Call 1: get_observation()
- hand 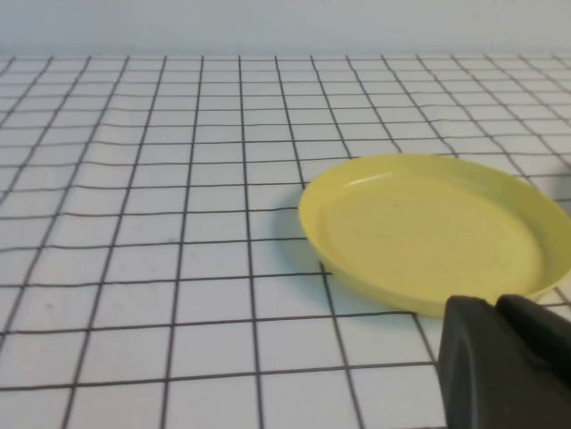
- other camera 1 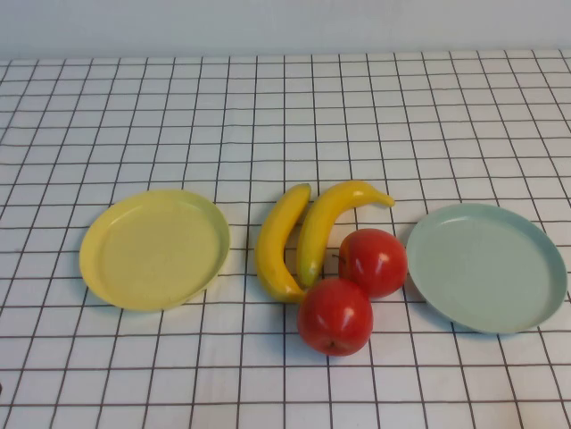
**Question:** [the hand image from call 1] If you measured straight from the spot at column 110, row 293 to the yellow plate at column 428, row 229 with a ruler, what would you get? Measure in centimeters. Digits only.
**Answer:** 22.4

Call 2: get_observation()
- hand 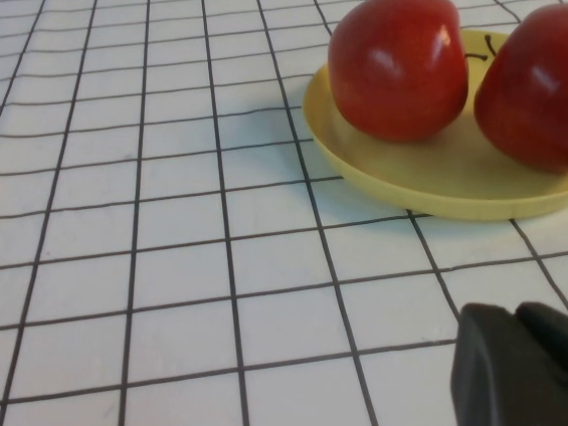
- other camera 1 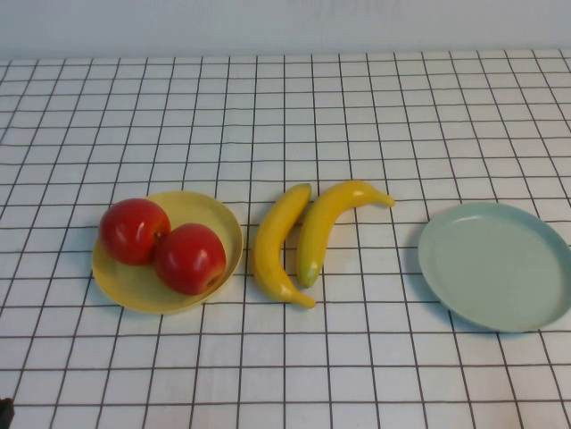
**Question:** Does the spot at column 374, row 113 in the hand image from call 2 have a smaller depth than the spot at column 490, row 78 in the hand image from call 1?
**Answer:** yes

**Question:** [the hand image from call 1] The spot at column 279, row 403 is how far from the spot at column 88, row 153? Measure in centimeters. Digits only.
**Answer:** 31.9

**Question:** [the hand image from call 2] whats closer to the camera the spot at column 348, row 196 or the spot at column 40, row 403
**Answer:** spot at column 40, row 403

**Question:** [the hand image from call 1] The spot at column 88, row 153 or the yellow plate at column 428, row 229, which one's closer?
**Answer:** yellow plate at column 428, row 229

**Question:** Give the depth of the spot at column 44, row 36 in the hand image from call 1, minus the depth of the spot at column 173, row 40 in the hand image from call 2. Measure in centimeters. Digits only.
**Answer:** 22.3

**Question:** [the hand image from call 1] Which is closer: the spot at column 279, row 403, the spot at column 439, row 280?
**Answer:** spot at column 279, row 403

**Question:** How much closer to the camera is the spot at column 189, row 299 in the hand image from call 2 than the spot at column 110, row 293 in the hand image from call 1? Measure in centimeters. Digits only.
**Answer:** 5.8

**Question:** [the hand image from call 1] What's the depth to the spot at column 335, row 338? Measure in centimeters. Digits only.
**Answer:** 30.8

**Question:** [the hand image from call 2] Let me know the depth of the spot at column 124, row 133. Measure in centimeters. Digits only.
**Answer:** 38.7

